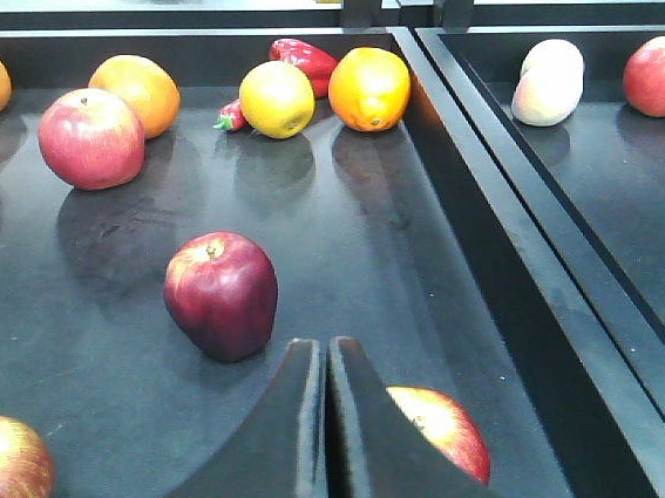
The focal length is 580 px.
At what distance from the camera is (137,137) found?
1.824 ft

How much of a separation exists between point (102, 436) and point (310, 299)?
0.175 m

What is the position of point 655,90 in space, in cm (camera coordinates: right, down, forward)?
(37.3, -18.4, 68.2)

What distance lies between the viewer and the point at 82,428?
36.2 cm

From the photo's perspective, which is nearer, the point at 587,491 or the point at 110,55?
the point at 587,491

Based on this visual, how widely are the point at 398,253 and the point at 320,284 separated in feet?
0.258

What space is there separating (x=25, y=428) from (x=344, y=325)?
0.727 ft

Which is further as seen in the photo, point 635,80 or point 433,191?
point 635,80

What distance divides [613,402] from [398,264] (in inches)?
8.54

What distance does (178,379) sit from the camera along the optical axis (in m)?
0.393

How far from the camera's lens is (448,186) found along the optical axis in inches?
21.50

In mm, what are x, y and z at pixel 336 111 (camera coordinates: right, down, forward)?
(4, -158, 666)

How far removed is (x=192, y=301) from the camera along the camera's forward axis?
359mm

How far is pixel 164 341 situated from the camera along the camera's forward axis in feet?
1.376

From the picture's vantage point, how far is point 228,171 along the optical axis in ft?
2.000

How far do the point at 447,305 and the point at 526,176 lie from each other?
130mm

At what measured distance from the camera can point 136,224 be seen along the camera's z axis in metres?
0.531

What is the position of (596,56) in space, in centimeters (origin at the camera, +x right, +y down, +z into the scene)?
(35.2, -25.7, 78.4)

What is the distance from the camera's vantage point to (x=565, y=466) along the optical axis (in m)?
0.348

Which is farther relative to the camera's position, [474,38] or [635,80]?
[474,38]

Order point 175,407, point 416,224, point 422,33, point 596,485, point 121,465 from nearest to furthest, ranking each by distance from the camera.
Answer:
point 596,485, point 121,465, point 175,407, point 416,224, point 422,33

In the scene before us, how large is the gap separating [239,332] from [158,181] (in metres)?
0.274

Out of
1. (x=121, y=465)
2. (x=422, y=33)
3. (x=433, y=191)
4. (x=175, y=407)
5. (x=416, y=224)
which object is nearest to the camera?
(x=121, y=465)
